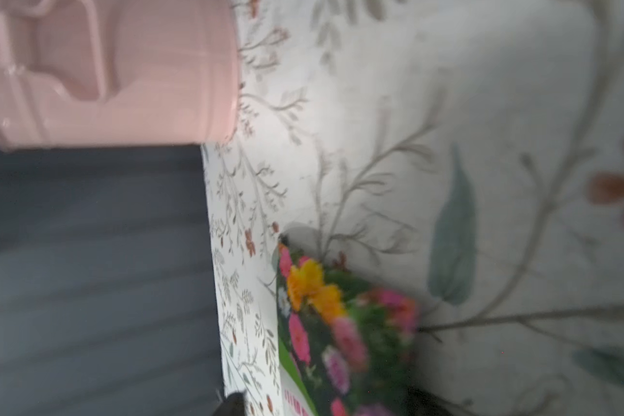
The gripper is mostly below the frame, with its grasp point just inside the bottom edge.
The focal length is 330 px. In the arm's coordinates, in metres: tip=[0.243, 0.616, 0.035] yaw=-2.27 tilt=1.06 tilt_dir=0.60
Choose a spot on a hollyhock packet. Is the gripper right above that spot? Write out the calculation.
Hollyhock packet: at (346, 323)
Spot straight below the gripper: (340, 406)
Error right in the picture ≈ -0.001 m
Error up in the picture ≈ 0.024 m
Picture right, in the arm's axes = (cos(yaw), sin(yaw)) = (cos(-2.27), sin(-2.27)) = (-0.644, -0.765)
Picture up, in the arm's axes = (-sin(yaw), cos(yaw)) = (0.765, -0.644)
Move = error right × picture right + error up × picture up = -0.001 × (-0.644, -0.765) + 0.024 × (0.765, -0.644) = (0.019, -0.015) m
Goal = tip + move = (0.243, 0.616) + (0.019, -0.015) = (0.262, 0.601) m
Length of the move = √(0.019² + (-0.015)²) = 0.024 m
Lined up (within 0.02 m)? 0.024 ≥ 0.02, so no
